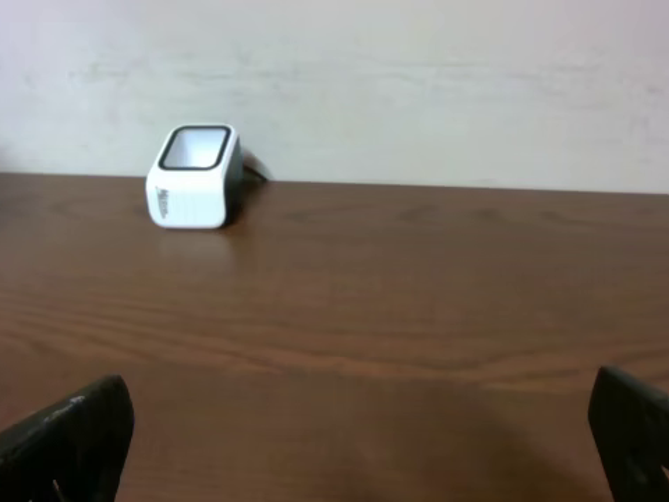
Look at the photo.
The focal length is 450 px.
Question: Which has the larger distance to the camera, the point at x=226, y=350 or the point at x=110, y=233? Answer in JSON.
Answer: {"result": "point at x=110, y=233"}

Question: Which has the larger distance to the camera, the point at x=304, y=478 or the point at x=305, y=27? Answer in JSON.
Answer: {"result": "point at x=305, y=27"}

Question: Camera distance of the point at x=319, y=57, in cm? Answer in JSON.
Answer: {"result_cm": 53.6}

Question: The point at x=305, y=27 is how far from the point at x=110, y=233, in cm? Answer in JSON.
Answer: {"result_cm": 32.5}

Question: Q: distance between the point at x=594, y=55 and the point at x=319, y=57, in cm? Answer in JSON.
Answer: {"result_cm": 30.9}

